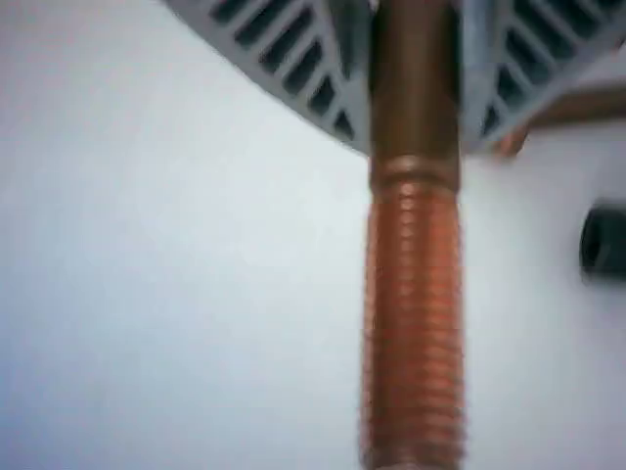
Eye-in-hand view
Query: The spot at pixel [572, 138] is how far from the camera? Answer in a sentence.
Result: The depth of the spot at pixel [572, 138] is 204mm.
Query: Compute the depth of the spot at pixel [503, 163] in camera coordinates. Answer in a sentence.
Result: The z-distance from the camera to the spot at pixel [503, 163] is 211mm.
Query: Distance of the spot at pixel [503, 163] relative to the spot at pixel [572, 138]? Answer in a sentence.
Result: The spot at pixel [572, 138] and the spot at pixel [503, 163] sit about 31mm from each other.
